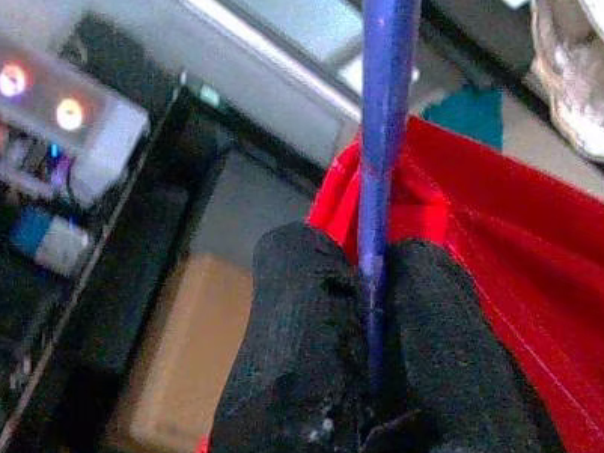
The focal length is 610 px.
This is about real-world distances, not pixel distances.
- Measure pixel <83, 178> to pixel <375, 339>, straight line.
- Roughly 1.382 m in a straight line.
- Measure how much further back pixel <64, 226> is relative to pixel <573, 134>.
- About 0.832 m.
- hey which is further back, pixel <591, 110> or pixel <461, 336>
- The more distant is pixel <591, 110>.
